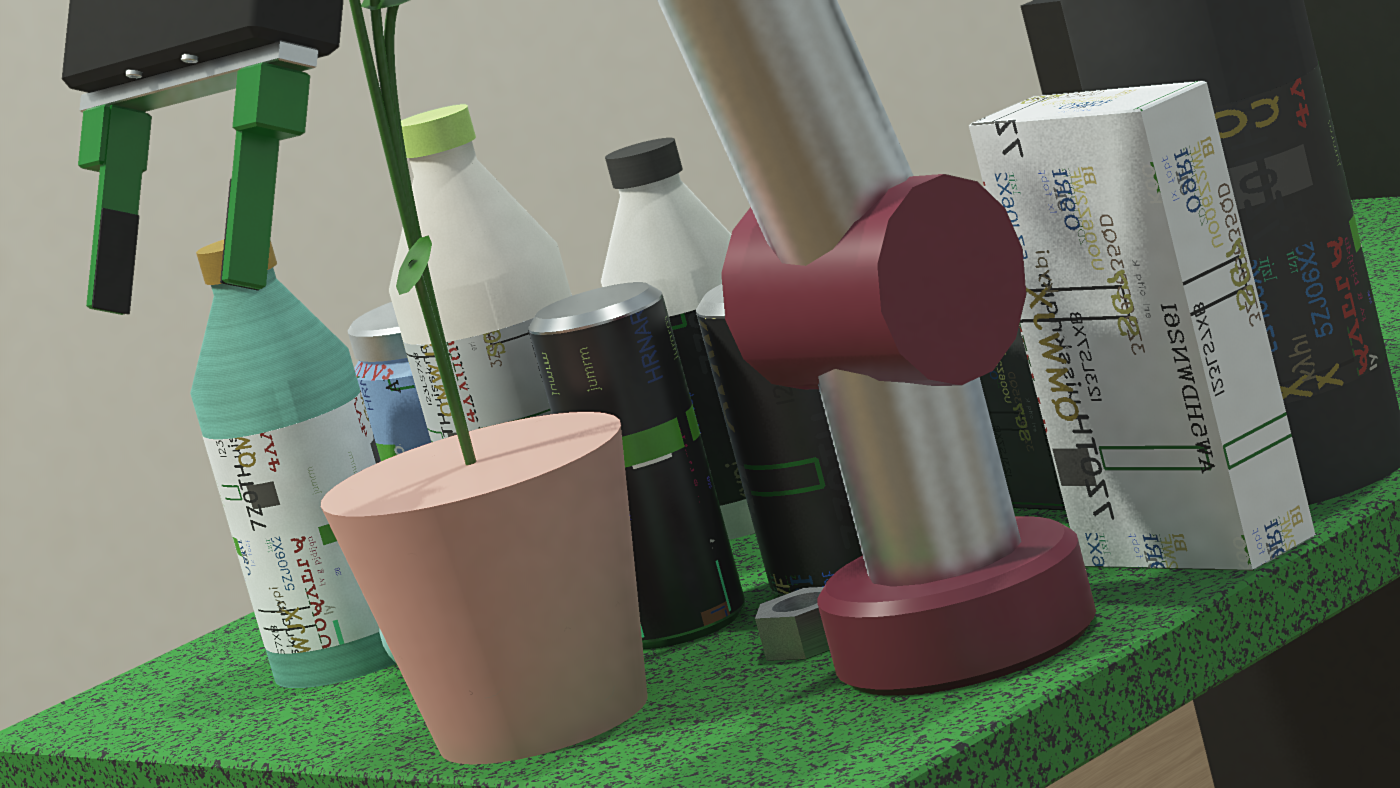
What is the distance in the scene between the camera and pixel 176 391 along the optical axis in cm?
462.5

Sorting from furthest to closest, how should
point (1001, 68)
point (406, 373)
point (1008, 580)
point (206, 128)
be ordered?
point (1001, 68) → point (206, 128) → point (406, 373) → point (1008, 580)

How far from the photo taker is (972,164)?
514.1cm

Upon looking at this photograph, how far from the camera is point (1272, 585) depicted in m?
1.565

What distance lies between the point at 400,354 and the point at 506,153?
3.032 metres

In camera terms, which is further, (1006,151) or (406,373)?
(406,373)

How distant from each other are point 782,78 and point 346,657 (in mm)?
384

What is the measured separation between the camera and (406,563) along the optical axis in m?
1.554

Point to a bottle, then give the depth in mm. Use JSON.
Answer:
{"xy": [281, 470], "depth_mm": 1732}

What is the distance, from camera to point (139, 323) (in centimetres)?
459.9

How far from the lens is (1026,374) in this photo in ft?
5.591

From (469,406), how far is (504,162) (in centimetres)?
311.0

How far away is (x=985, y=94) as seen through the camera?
16.882 ft

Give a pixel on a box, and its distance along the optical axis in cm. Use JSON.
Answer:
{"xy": [1146, 329], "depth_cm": 156.2}

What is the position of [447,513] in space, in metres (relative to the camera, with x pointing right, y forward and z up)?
(-0.089, 1.540, -0.042)

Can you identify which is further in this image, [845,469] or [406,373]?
[406,373]

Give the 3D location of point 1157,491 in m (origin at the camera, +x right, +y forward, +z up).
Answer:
(0.166, 1.586, -0.035)

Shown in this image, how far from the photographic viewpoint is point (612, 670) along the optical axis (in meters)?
1.580

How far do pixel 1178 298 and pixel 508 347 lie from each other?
0.974 ft
